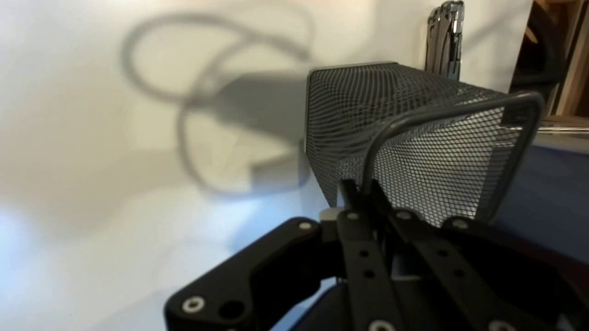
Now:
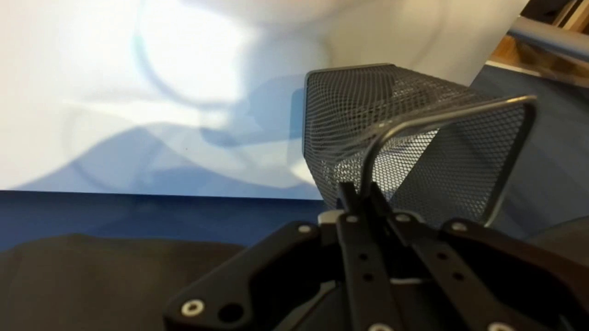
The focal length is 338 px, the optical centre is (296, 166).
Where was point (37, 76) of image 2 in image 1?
[194, 271]
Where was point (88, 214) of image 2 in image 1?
out of view
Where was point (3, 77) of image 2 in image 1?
[175, 277]
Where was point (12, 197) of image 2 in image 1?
out of view
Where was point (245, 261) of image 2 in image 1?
on the gripper
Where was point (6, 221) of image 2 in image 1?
out of view
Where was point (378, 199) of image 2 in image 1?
on the gripper
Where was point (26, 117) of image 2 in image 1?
hidden
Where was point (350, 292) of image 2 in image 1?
on the gripper
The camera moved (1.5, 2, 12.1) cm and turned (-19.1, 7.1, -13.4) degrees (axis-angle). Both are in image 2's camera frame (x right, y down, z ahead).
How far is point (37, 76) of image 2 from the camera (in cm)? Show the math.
In image 1: (194, 271)
Lens distortion: small
Corrected for the turn = (194, 271) rotated by (19.1, -7.1, 13.4) degrees = (142, 127)
Parallax in x = 142 - 37 = 105 px
Pixels from centre = 142 - 296 = -154 px
Depth = (focal length · move right - pixels from centre · move ahead) / parallax = (338 · 1.5 - (-154) · 12.1) / 105 = (507 - (-1863.4)) / 105 = 2370.4 / 105 = 22.6 cm
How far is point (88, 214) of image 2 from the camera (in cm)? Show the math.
In image 1: out of view, so can't triangulate
Depth by eye ≈ 31.4 cm
